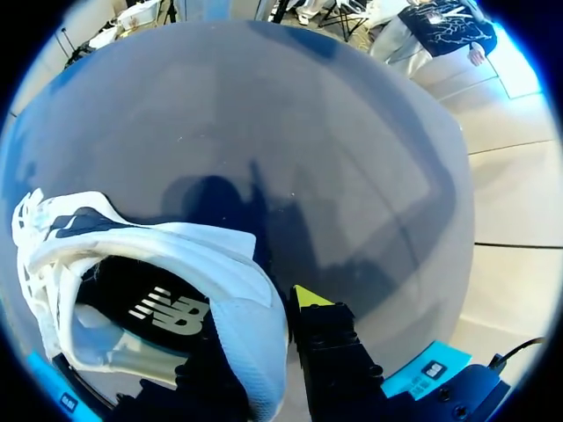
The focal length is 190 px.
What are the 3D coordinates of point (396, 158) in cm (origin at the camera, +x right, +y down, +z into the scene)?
(16.0, -7.8, 21.2)

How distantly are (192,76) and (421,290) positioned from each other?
0.449 meters

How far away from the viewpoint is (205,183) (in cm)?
14.8

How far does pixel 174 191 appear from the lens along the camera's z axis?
0.459 ft

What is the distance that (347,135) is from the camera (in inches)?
7.45

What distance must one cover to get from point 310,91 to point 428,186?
242 mm

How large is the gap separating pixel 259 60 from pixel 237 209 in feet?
0.588

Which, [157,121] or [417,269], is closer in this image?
[157,121]

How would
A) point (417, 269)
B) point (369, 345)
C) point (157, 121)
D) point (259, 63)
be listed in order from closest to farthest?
1. point (157, 121)
2. point (259, 63)
3. point (369, 345)
4. point (417, 269)

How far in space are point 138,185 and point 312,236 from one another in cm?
17.0

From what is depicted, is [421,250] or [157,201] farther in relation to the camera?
[421,250]

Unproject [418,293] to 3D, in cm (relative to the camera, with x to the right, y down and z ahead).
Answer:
(23.3, 13.2, 22.9)

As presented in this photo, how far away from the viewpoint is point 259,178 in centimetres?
16.1

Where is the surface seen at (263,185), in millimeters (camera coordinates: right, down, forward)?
(-14, -26, 162)

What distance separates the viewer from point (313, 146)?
0.579ft

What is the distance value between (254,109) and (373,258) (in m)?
0.208

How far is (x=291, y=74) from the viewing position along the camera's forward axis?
6.80 inches

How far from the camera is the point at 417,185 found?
225 millimetres

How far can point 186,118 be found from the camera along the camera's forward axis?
14.2 cm

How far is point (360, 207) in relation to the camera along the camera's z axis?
0.624ft

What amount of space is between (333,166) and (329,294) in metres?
0.134

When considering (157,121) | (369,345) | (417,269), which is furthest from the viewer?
(417,269)
